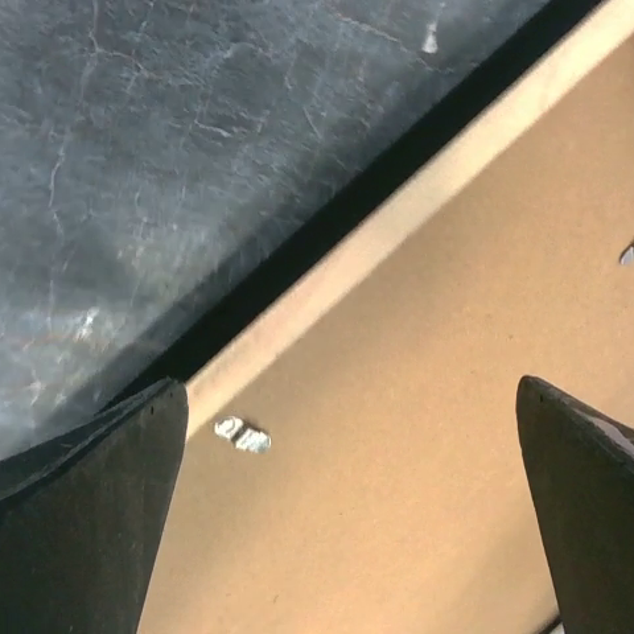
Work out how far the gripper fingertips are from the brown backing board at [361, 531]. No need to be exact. 6 in
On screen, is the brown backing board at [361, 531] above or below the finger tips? below
